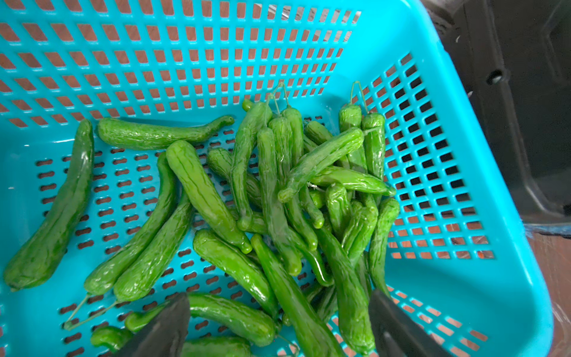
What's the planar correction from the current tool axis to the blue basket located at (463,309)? 13.5cm right, 5.8cm down.
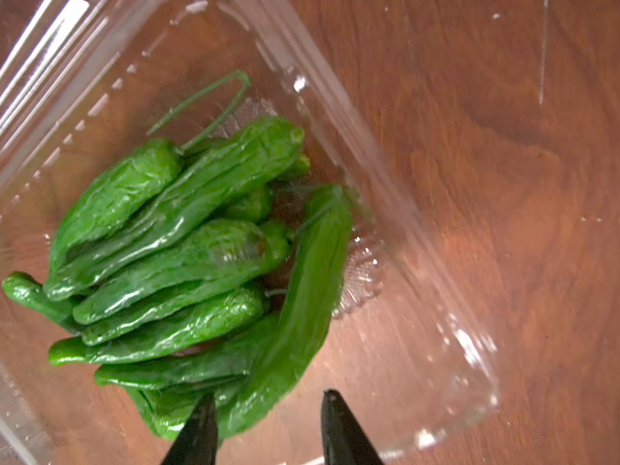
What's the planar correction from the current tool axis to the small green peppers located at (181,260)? 3.6cm left, 3.2cm up.
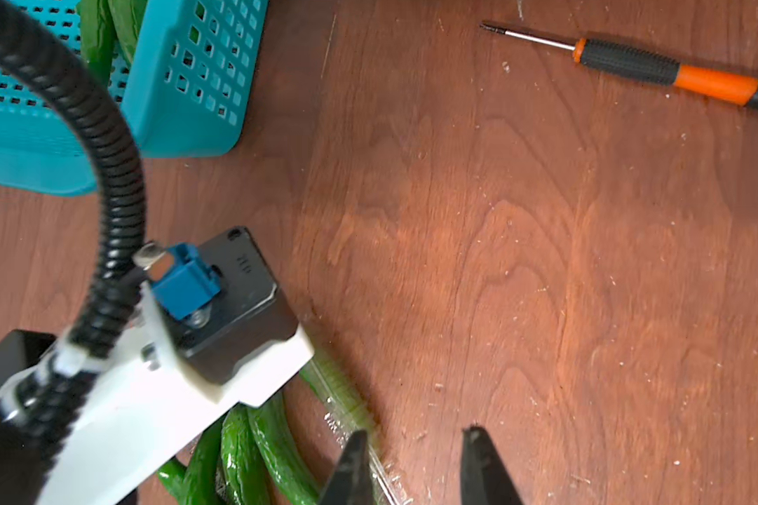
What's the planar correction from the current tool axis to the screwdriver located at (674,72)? 11.0cm right, 3.8cm up.
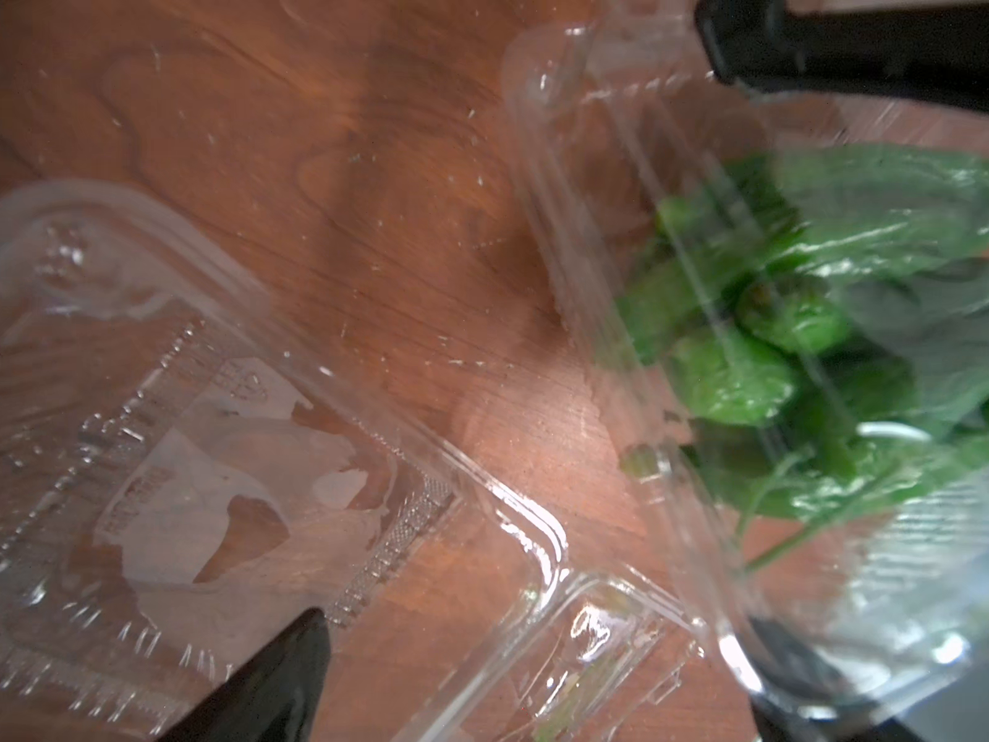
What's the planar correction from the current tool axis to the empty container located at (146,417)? 12.1cm left, 2.1cm up.
